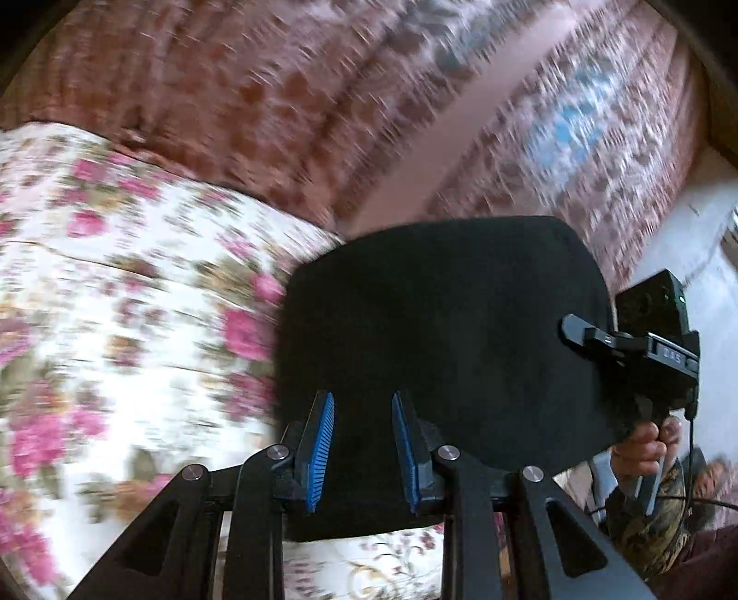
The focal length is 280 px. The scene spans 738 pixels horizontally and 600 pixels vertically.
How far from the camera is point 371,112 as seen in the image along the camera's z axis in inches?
14.47

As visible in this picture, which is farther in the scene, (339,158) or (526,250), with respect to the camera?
(339,158)

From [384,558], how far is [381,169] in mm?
567

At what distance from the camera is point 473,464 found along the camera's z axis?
0.224ft

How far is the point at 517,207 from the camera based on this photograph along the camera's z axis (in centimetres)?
56.2

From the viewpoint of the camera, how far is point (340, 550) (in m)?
0.157

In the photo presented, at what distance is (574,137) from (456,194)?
355 mm

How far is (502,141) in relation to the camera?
43.6 centimetres

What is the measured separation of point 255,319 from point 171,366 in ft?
0.350

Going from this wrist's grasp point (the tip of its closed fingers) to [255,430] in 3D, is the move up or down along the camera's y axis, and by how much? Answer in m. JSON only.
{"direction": "down", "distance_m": 0.049}

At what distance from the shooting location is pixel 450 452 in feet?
0.243

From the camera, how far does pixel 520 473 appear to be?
6.2 centimetres

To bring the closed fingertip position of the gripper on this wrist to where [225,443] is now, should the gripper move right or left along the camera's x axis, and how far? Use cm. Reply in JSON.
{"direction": "left", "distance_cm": 9.8}

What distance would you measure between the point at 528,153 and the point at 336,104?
435 mm

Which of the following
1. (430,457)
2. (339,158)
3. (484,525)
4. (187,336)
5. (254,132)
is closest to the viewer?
(484,525)

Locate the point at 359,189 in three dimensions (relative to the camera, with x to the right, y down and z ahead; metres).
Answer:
(-0.007, -0.255, 0.506)

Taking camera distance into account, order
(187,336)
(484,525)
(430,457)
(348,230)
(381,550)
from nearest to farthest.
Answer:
(484,525)
(430,457)
(381,550)
(187,336)
(348,230)

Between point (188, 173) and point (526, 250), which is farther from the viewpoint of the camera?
point (188, 173)

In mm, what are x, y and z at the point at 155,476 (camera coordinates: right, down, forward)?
(-130, 97, 123)

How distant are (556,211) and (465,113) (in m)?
0.365

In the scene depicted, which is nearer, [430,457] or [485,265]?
[430,457]

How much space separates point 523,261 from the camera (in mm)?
176

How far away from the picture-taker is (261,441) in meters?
0.193

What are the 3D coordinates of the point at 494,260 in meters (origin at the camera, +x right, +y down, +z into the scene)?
(0.094, -0.043, 0.183)

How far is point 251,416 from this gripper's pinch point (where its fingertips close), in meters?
0.121

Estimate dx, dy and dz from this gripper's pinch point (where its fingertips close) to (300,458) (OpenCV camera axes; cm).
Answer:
(-1.8, 0.5, -5.6)

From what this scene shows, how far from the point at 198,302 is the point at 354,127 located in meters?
0.366
